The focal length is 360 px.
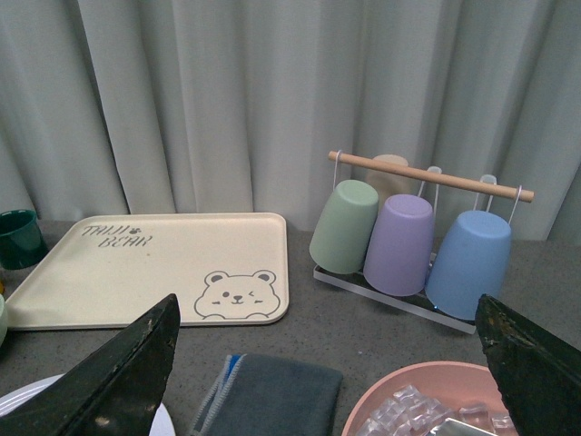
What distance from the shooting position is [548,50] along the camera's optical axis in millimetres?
522

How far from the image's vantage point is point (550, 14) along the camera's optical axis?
0.497 metres

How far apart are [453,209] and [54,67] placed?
65.9 cm

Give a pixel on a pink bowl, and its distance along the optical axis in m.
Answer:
(436, 400), 0.293 m

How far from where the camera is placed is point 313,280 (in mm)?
537

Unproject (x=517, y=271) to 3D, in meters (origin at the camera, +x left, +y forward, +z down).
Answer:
(-0.361, 0.570, 0.078)

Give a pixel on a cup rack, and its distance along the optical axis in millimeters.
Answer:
[432,176], 485 millimeters

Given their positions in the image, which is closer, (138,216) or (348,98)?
(348,98)

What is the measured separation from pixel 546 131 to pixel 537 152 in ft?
0.114

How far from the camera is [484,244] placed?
0.366 meters

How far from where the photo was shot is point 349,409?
1.175 ft

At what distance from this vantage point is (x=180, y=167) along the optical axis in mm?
632

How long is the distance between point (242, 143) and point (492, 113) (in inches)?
15.50

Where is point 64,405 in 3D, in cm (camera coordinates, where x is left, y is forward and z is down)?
(3.9, 6.2, 3.2)

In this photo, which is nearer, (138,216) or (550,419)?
(550,419)

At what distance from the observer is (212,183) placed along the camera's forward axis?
2.068 feet

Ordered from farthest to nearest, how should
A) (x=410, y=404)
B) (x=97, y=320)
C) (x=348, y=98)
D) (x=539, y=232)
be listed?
(x=539, y=232), (x=348, y=98), (x=97, y=320), (x=410, y=404)

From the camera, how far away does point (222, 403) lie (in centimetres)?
35.2

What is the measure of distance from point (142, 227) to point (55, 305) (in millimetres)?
207
